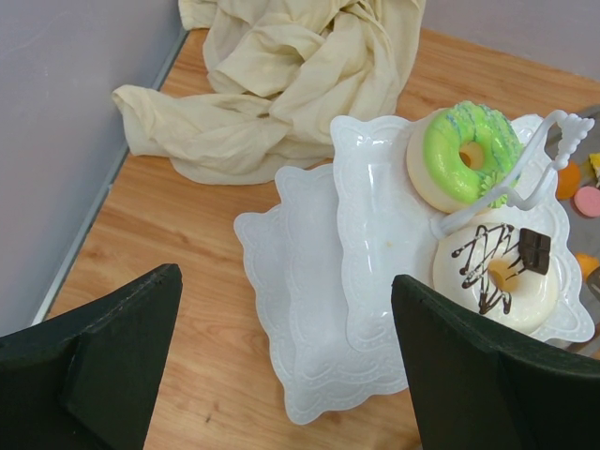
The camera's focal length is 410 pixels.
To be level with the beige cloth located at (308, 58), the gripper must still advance 0.395 m.
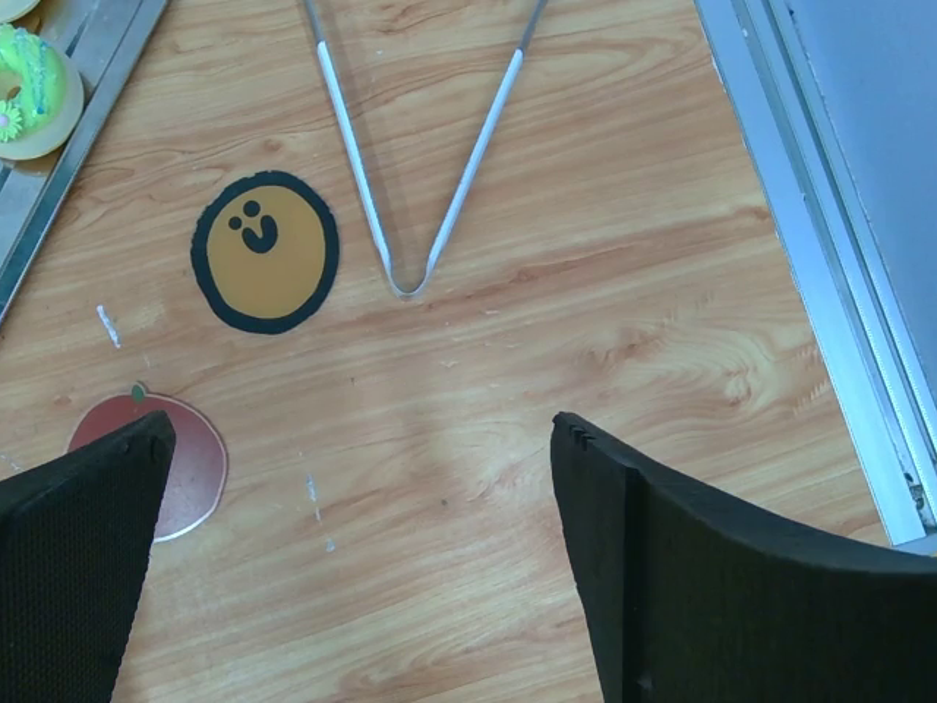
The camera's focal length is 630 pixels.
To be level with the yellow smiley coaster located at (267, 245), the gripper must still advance 0.189 m.
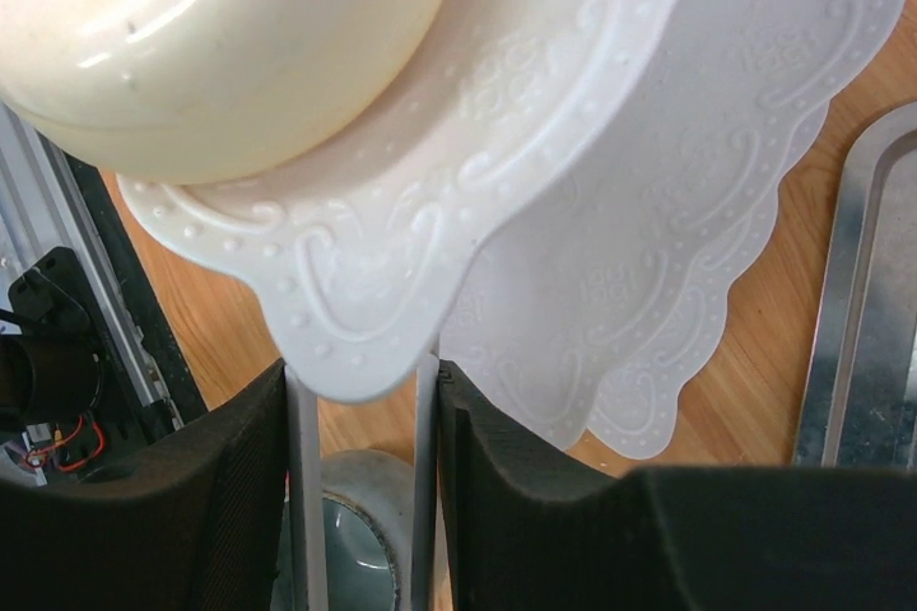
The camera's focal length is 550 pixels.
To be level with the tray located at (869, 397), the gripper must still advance 0.050 m.
